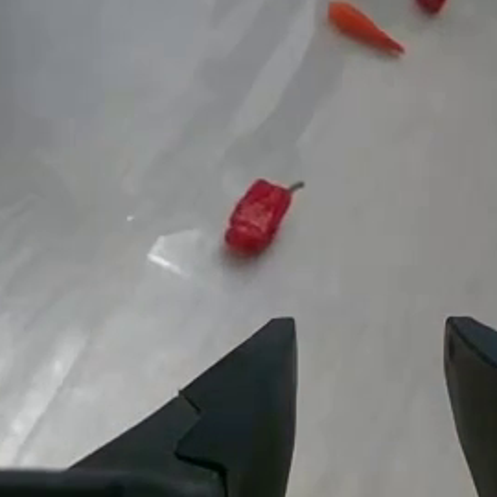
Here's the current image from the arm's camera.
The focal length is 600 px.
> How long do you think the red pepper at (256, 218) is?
3.6cm.
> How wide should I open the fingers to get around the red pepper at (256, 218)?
It's about 2.2cm across.
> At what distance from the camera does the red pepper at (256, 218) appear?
26.9cm or so.
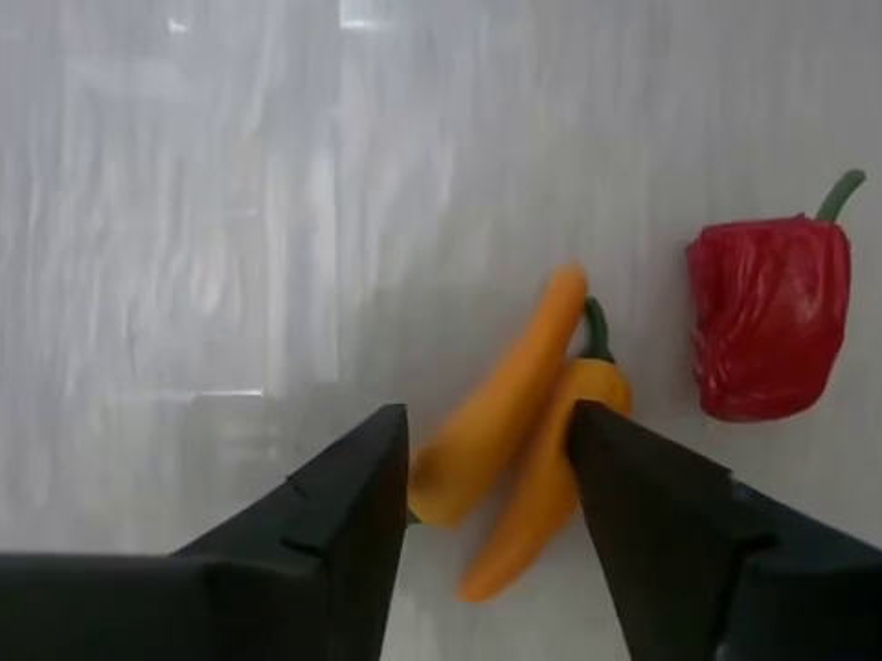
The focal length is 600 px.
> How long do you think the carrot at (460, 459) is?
5.0cm.
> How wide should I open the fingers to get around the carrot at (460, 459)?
It's about 1.1cm across.
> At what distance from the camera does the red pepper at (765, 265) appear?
9.4cm or so.
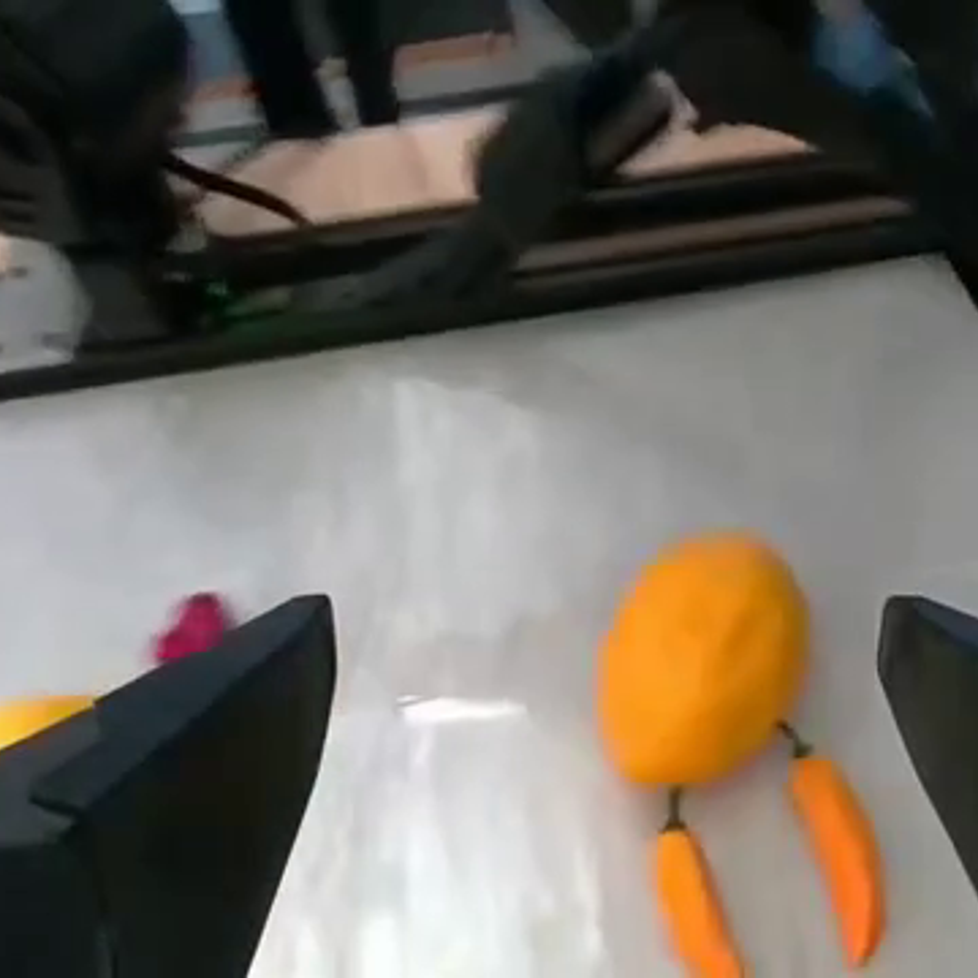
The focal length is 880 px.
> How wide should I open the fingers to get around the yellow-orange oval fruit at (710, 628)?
It's about 5.6cm across.
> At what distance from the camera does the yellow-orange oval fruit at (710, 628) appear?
23.6cm or so.
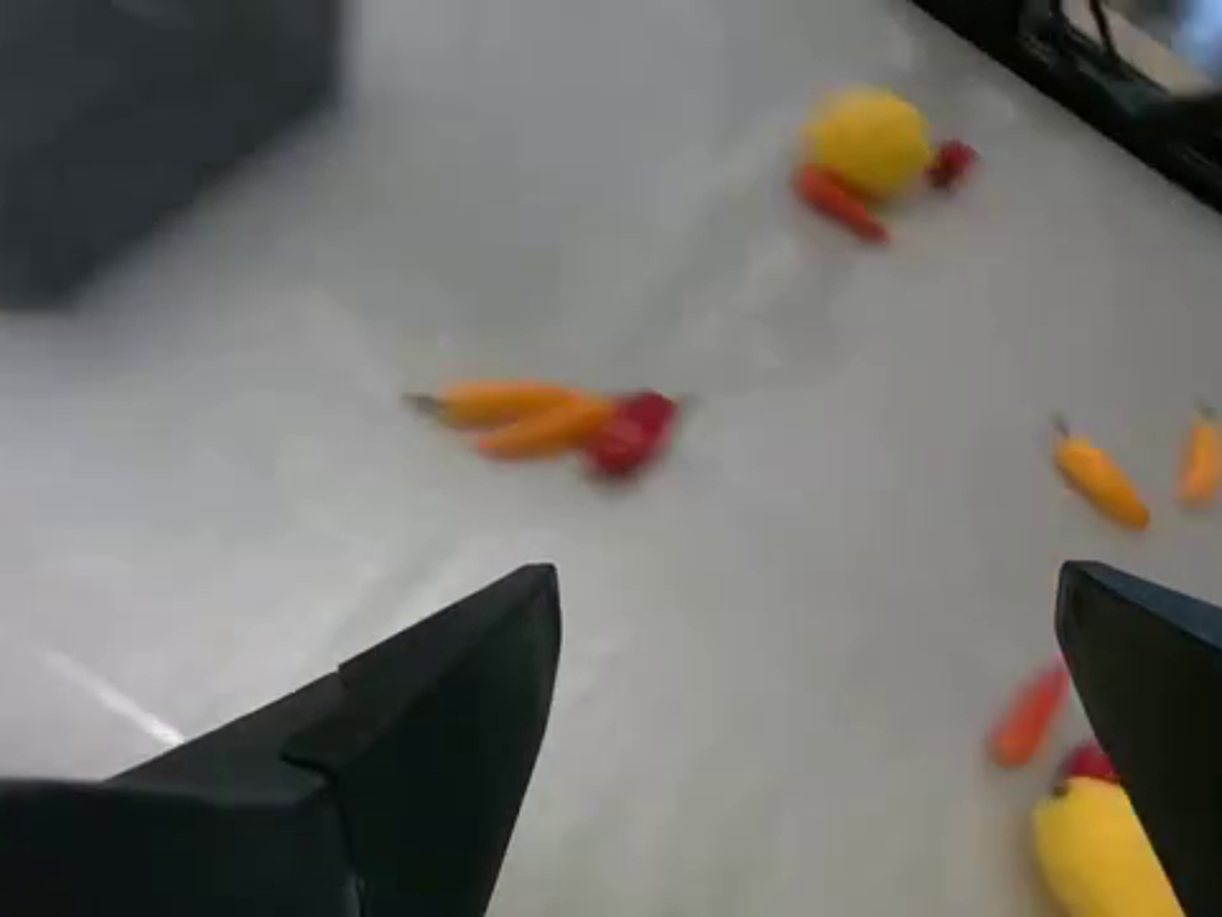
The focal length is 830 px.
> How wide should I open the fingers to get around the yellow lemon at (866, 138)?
It's about 6.3cm across.
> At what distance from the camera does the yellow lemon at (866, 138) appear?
41.5cm or so.
